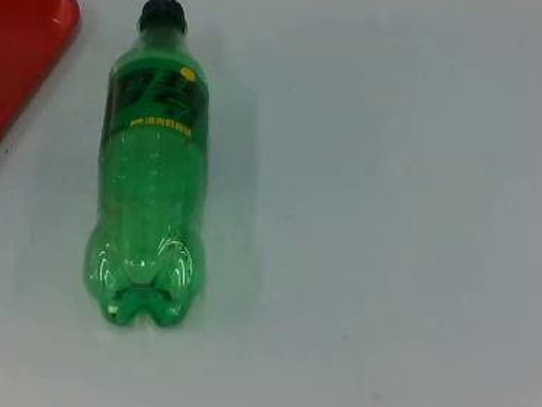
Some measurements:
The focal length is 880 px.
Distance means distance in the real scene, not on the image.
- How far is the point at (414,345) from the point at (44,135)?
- I'd say 10.5 inches.
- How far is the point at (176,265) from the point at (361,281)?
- I'd say 4.2 inches.
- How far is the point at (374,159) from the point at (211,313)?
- I'd say 5.9 inches.
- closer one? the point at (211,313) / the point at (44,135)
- The point at (211,313) is closer to the camera.
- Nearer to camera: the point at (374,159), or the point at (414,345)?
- Pretty sure it's the point at (414,345).
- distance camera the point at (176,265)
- Roughly 17.4 inches.
